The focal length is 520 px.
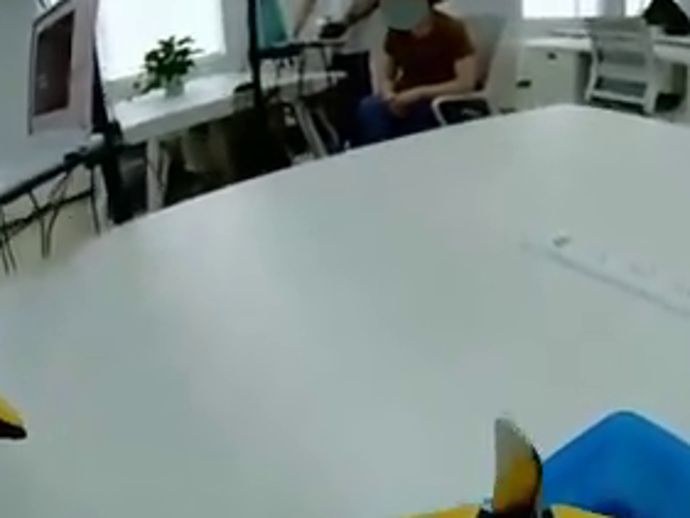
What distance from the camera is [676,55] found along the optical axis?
206.0 centimetres

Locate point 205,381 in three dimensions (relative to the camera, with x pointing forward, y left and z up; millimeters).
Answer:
(353, 103, -84)

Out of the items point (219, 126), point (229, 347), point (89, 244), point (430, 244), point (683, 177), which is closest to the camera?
point (229, 347)

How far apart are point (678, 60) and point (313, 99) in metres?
1.799

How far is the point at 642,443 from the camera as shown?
0.578ft

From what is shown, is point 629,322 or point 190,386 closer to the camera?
point 629,322

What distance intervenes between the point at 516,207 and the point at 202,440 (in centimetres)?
39.3

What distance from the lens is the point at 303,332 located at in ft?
1.265

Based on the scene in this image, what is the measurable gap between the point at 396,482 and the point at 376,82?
2.153 metres

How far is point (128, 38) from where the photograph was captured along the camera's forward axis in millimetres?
3828

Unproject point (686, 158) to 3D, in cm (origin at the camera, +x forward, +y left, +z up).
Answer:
(61.3, -47.7, 14.9)

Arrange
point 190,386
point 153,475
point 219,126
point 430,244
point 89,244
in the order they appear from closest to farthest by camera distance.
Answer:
point 153,475 → point 190,386 → point 430,244 → point 89,244 → point 219,126

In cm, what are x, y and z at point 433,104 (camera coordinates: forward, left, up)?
(201.5, -33.6, 62.4)

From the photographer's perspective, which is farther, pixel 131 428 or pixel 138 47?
pixel 138 47

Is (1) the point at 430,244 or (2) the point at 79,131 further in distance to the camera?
(2) the point at 79,131

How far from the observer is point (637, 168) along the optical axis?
59.4 cm

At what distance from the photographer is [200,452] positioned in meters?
0.290

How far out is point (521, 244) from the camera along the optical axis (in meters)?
0.453

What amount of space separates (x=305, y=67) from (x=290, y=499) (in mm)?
2164

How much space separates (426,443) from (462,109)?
1.968 m

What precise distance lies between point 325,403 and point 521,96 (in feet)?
10.712

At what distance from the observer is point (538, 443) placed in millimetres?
248

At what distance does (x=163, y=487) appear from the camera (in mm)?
269
